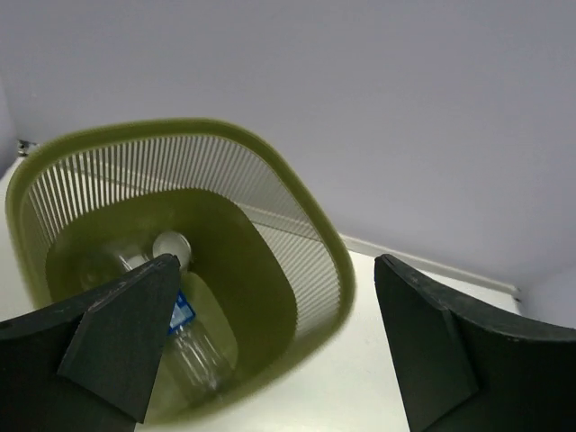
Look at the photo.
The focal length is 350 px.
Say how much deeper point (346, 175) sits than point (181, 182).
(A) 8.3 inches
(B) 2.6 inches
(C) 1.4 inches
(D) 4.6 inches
(A) 8.3 inches
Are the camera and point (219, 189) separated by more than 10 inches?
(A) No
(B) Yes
(B) Yes
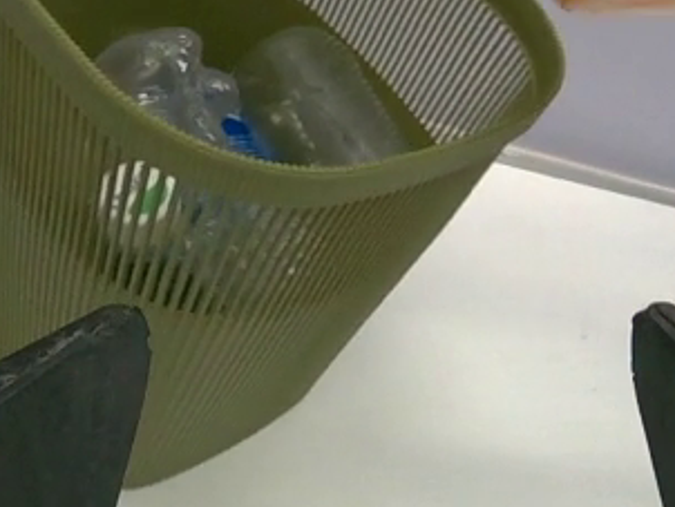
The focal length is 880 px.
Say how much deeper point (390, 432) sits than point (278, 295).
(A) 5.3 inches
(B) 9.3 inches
(B) 9.3 inches
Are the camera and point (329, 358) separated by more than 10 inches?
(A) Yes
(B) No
(A) Yes
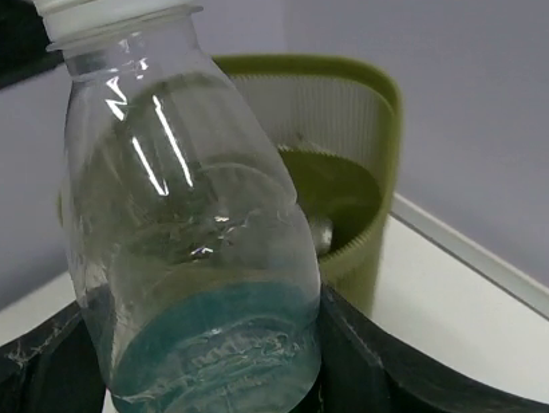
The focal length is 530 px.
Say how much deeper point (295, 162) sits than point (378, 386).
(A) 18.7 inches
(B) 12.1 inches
(A) 18.7 inches
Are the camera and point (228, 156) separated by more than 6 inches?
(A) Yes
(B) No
(B) No
